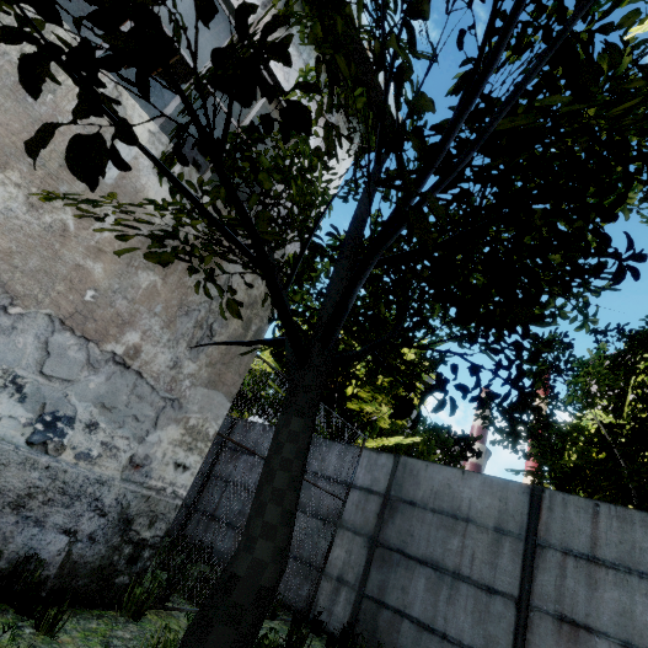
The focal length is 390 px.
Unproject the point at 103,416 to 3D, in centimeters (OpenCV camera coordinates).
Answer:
(-262, 110, 477)

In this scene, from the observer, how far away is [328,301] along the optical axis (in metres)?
3.11

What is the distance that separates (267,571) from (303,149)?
443cm

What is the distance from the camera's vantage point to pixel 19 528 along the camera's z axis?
4.13m

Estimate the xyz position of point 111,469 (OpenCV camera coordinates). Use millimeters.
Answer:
(-2573, 1762, 4833)

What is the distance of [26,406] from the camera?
4178mm

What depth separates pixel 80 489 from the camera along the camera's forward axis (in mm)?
4576

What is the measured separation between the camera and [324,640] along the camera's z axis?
24.0ft

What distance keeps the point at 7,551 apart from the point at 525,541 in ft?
24.3

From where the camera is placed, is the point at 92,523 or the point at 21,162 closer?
the point at 21,162

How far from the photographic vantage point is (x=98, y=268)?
4717mm

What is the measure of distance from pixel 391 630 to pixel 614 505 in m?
4.49

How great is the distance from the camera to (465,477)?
784 centimetres

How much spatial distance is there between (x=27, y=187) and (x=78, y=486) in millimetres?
3299

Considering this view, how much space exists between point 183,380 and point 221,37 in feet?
19.4

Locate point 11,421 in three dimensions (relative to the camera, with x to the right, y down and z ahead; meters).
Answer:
(-3.17, 0.99, 4.08)

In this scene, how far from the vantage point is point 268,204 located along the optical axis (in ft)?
20.4

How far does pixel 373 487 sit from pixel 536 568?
11.4 feet

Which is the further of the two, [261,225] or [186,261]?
[261,225]

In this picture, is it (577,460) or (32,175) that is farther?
(577,460)

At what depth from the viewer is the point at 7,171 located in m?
4.06

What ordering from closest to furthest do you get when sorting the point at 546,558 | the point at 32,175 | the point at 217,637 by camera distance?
the point at 217,637, the point at 32,175, the point at 546,558

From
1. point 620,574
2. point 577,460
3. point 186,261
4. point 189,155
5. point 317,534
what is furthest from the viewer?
point 189,155
